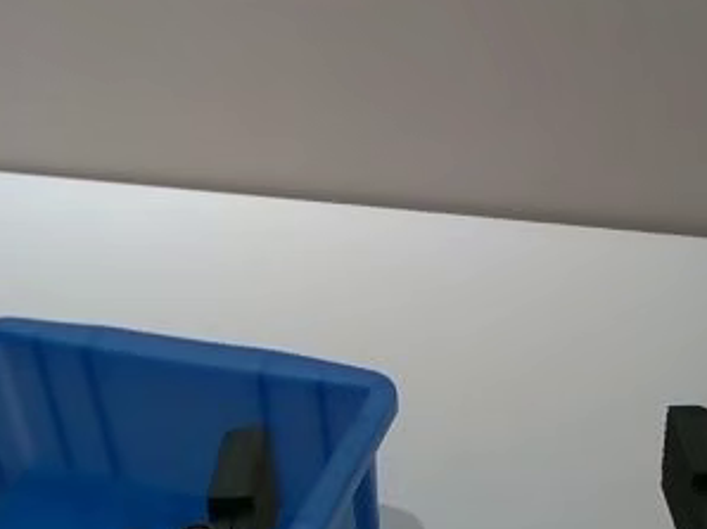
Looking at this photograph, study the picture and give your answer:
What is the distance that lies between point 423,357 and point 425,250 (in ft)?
0.343

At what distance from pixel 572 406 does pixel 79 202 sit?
1.225 ft

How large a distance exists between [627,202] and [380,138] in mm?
161

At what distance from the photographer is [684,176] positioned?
1.765 feet

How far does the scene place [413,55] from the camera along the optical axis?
1.842 ft

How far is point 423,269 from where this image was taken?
539 millimetres

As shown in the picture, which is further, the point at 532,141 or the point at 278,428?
the point at 532,141

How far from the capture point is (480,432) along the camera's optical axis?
0.418 m

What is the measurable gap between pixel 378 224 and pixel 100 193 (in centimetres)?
20.1

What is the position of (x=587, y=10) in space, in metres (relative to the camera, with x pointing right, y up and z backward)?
(0.132, 0.143, -0.510)

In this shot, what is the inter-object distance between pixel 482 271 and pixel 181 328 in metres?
0.168

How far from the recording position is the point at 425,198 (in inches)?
23.90

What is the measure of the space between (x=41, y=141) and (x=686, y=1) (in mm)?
454

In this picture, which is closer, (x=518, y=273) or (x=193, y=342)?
(x=193, y=342)

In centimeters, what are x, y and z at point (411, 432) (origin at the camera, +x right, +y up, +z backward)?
(2.7, -7.5, -42.2)

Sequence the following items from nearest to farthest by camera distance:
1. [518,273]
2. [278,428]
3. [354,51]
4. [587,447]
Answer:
[278,428]
[587,447]
[518,273]
[354,51]

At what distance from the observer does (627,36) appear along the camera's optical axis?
50.9 cm

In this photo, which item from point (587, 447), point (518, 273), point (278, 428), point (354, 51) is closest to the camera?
point (278, 428)

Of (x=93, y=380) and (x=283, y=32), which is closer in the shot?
(x=93, y=380)

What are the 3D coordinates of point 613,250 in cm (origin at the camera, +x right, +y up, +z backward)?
(15.3, 0.8, -53.9)

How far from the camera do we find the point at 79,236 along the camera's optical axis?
1.980 feet

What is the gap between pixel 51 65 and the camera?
650 mm

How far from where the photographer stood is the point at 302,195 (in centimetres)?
63.8
